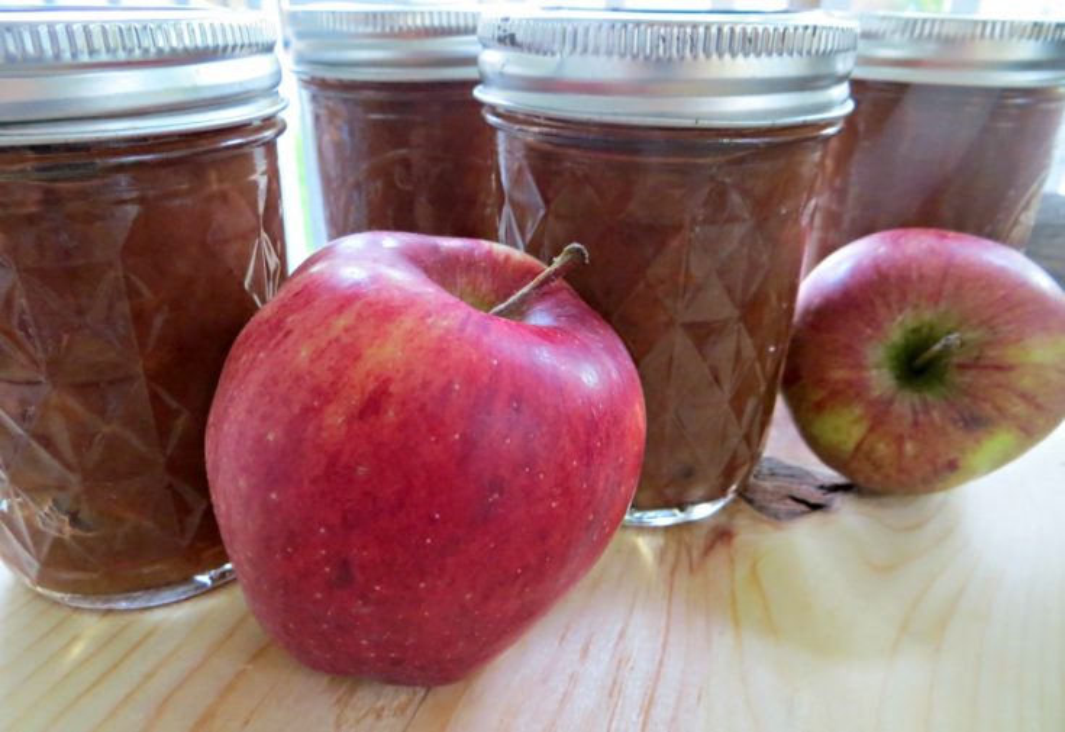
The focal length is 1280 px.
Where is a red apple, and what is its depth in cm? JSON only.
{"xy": [420, 454], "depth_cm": 19.8}
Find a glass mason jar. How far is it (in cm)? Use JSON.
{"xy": [673, 206], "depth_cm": 24.1}
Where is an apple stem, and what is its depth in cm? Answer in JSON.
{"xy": [542, 280], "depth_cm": 22.4}
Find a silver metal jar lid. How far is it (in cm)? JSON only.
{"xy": [670, 67], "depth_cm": 22.5}
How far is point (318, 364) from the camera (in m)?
0.20
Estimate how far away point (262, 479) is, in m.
0.20
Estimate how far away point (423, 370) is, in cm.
20.0
